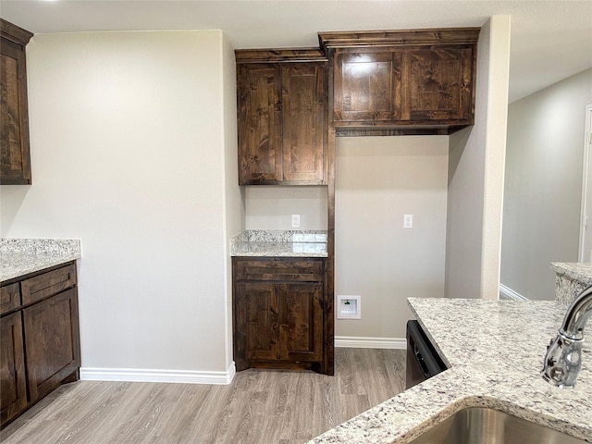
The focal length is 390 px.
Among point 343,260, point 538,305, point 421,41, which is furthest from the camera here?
point 343,260

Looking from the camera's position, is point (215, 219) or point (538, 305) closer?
point (538, 305)

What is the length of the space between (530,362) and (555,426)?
0.27 meters

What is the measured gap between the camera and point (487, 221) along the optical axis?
2.44 meters

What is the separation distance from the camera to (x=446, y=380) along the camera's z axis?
1.00m

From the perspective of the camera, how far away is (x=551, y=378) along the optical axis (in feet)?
3.22

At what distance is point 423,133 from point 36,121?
9.34ft

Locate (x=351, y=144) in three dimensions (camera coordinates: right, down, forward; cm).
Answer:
(46, -64, 327)

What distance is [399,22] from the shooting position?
2.46m

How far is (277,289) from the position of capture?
2902 millimetres

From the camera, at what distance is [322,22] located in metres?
2.44

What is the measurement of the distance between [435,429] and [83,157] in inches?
107

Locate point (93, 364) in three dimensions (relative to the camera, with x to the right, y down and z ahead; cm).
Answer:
(-147, 104, 286)

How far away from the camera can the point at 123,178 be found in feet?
8.91

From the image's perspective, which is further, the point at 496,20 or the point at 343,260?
the point at 343,260

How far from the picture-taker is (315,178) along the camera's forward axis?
3.07 m

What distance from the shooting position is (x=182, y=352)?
2.81 metres

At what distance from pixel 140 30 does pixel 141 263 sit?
1.56m

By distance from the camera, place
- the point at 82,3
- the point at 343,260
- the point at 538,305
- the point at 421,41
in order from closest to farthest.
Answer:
the point at 538,305 → the point at 82,3 → the point at 421,41 → the point at 343,260

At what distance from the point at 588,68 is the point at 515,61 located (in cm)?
74

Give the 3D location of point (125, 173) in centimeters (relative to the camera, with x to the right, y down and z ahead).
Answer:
(-117, -33, 271)

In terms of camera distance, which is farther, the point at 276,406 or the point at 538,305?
the point at 276,406

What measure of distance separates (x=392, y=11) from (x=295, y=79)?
0.91 m
